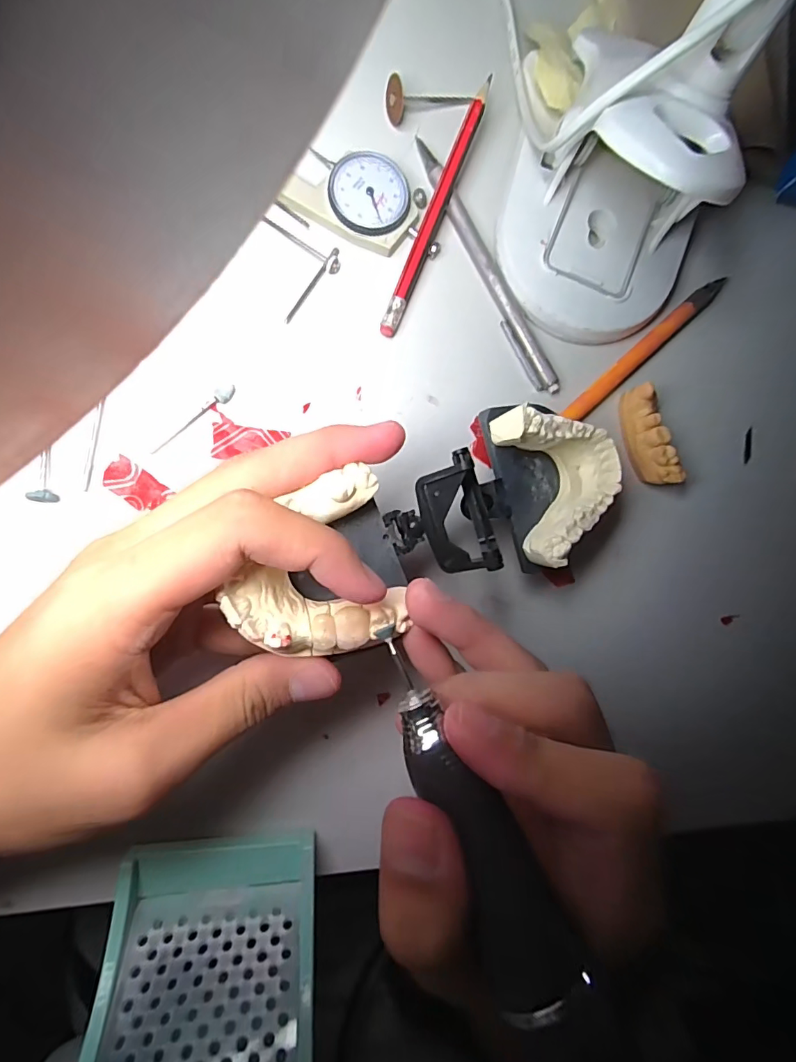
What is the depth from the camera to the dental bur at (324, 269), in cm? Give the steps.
Edge pixels: (337, 248), (287, 324)
Actual size across the view: about 4.3 cm
Size in pixels = sqrt((337 - 287)^2 + (324 - 248)^2) = 91 px
Focal length: about 480 px
Distance = focal length * actual size / size in pixels = 480 * 4.3 / 91 = 22.7 cm
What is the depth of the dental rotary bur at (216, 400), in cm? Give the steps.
Edge pixels: (155, 454), (228, 386)
Actual size across the view: about 4.4 cm
Size in pixels = sqrt((228 - 155)^2 + (454 - 386)^2) = 100 px
Distance = focal length * actual size / size in pixels = 480 * 4.4 / 100 = 21.1 cm
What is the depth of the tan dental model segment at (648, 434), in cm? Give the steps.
Edge pixels: (630, 390), (665, 486)
Actual size across the view: about 5.0 cm
Size in pixels = sqrt((665 - 630)^2 + (486 - 390)^2) = 102 px
Distance = focal length * actual size / size in pixels = 480 * 5.0 / 102 = 23.5 cm
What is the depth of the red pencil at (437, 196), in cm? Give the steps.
Edge pixels: (488, 78), (385, 338)
Actual size across the view: about 13.4 cm
Size in pixels = sqrt((488 - 385)^2 + (338 - 78)^2) = 280 px
Distance = focal length * actual size / size in pixels = 480 * 13.4 / 280 = 23.0 cm
